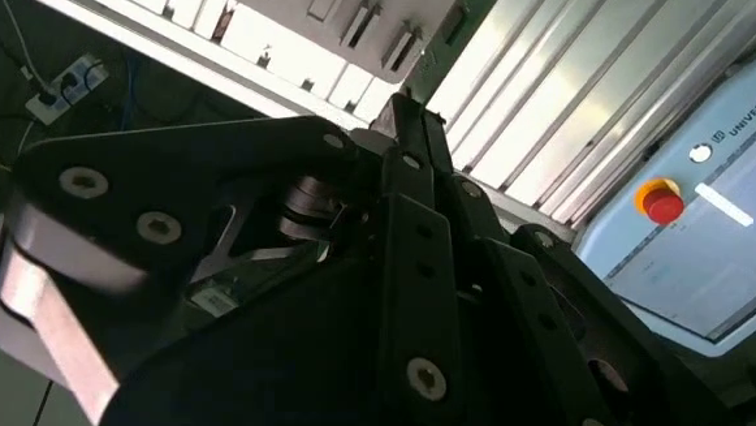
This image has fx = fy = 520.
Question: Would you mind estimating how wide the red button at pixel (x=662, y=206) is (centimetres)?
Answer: Close to 2.8cm.

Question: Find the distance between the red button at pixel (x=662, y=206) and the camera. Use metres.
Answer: It's 0.416m away.

